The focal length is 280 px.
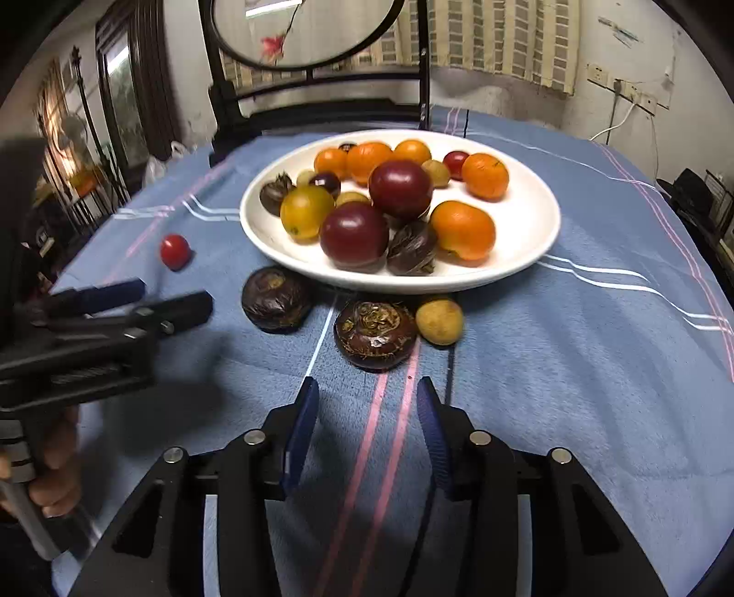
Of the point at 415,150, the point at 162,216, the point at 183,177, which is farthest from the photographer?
the point at 183,177

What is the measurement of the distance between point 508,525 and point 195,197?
1.196 feet

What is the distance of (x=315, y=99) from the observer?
2.950 feet

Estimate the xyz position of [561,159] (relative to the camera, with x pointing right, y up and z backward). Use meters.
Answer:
(0.300, 0.238, -0.316)

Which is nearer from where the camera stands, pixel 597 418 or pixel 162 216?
pixel 597 418

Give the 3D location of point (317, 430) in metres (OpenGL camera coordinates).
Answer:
(-0.024, -0.056, -0.123)

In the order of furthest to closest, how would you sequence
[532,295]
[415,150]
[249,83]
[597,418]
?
[249,83] → [415,150] → [532,295] → [597,418]

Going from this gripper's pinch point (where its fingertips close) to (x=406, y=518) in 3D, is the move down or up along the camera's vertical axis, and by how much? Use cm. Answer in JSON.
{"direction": "down", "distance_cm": 5.0}

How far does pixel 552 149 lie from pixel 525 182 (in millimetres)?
266

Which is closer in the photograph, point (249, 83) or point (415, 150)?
point (415, 150)

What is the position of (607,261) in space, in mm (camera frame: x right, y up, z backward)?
(200, 42, -170)

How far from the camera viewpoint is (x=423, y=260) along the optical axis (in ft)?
0.48

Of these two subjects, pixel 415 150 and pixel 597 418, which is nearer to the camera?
pixel 597 418

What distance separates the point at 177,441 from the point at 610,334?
0.27m

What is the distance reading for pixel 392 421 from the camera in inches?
4.88

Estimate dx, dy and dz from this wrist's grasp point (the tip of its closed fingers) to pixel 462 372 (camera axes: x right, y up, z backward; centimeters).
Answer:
(4.6, 0.6, -0.5)

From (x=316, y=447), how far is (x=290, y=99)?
1290mm

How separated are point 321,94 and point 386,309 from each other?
1.16 m

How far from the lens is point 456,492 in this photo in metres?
0.06

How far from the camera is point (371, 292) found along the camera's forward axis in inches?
5.71

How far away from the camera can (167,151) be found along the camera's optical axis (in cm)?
94.7

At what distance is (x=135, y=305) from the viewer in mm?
164

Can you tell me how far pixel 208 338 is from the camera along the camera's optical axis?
160 millimetres

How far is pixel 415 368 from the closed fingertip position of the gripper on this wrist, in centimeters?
2.6

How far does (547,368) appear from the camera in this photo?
12.9cm

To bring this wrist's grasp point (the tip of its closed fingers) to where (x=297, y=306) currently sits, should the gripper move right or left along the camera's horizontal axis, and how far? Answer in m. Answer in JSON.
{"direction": "left", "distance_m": 0.040}

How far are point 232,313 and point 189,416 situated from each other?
0.241ft
